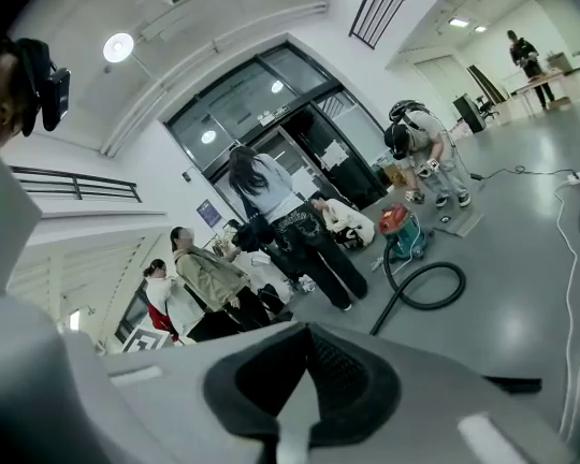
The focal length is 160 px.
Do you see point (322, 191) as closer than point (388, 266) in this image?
No

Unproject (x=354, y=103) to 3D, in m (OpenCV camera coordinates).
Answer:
(1.422, -3.024, 3.053)

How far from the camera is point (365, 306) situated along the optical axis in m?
1.135

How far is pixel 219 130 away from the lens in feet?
10.044

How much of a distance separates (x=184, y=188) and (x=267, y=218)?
2.491 metres

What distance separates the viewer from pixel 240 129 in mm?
3076

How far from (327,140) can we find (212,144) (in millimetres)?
2375

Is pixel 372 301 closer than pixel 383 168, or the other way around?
pixel 372 301

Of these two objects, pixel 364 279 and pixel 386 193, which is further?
pixel 386 193

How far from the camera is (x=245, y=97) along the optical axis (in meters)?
3.073

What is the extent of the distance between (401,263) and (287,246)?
3.272 ft

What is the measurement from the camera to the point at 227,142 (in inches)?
120.69

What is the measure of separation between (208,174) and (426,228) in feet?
11.497

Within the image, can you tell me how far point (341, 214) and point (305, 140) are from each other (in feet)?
6.602

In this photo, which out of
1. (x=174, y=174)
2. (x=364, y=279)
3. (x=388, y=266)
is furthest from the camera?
(x=174, y=174)

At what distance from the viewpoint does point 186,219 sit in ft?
9.138

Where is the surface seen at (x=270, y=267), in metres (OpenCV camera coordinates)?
(-0.337, 0.597, 2.653)

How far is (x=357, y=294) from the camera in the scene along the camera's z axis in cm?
127.2

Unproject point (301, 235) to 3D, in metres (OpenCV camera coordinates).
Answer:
(0.085, 0.028, 1.221)

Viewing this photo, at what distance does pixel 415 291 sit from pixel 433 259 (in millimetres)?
321

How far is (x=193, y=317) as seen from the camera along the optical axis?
145.4cm

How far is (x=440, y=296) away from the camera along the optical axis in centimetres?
68.1

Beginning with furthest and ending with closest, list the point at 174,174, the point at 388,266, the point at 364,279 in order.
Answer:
the point at 174,174 > the point at 364,279 > the point at 388,266
